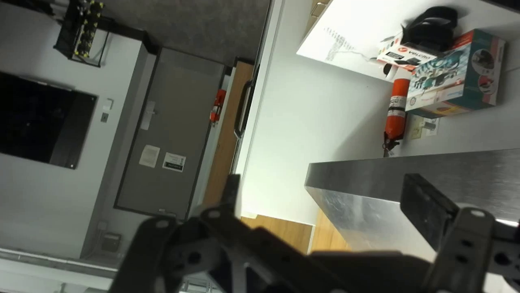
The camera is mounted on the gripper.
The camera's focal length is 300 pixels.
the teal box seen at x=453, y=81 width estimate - 32 centimeters
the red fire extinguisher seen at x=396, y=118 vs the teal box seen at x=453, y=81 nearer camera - the teal box
